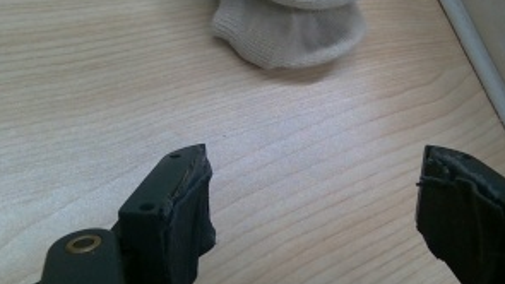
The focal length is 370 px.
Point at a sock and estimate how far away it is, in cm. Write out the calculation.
Position in the image: (281, 36)
Edge pixels: (215, 14), (352, 46)
Size in pixels = sqrt((352 - 215)^2 + (46 - 14)^2) = 141 px
Real size ≈ 6.1 cm
Distance from the camera = focal length * real size / size in pixels = 370 * 6.1 / 141 = 16.0 cm
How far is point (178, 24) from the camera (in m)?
0.164
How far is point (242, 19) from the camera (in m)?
0.156
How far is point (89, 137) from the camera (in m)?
0.139
